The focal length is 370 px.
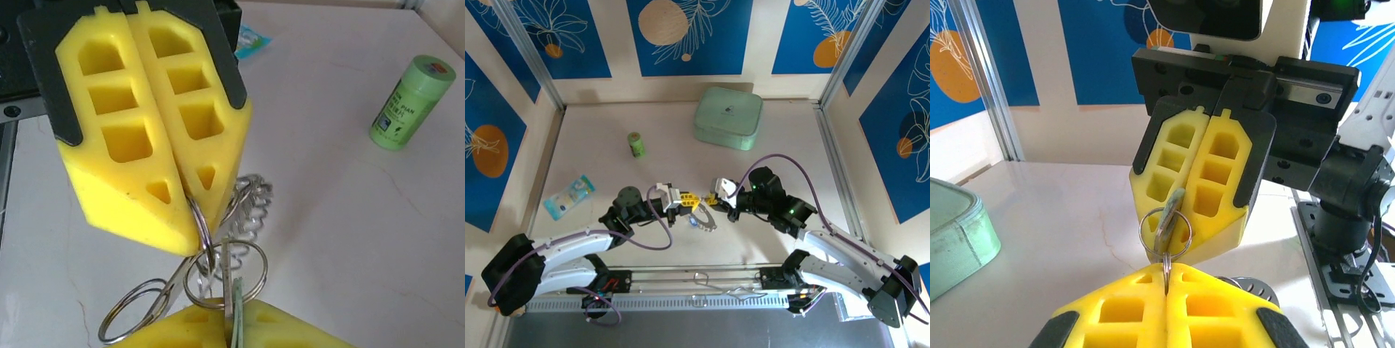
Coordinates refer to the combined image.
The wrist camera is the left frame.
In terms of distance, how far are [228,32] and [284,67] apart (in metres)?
0.420

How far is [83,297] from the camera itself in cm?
29.1

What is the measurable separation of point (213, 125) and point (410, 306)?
0.316 metres

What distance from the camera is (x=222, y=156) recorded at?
94 mm

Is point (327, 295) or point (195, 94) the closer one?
point (195, 94)

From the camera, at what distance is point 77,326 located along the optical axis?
276 millimetres

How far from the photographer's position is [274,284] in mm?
326

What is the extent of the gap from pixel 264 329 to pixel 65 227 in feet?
0.983

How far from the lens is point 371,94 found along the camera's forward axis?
1.783ft

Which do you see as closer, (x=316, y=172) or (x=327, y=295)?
(x=327, y=295)

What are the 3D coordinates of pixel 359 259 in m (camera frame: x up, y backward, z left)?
(-0.084, -0.356, -0.124)

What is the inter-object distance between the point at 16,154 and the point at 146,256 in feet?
0.585

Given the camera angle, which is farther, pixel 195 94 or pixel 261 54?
pixel 261 54

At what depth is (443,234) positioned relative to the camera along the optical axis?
0.394 meters

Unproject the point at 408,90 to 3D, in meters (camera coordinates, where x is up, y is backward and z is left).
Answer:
(0.093, -0.411, -0.195)

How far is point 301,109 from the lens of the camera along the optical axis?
491 mm

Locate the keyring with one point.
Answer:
(248, 209)

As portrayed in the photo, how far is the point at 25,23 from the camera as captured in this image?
0.308 ft
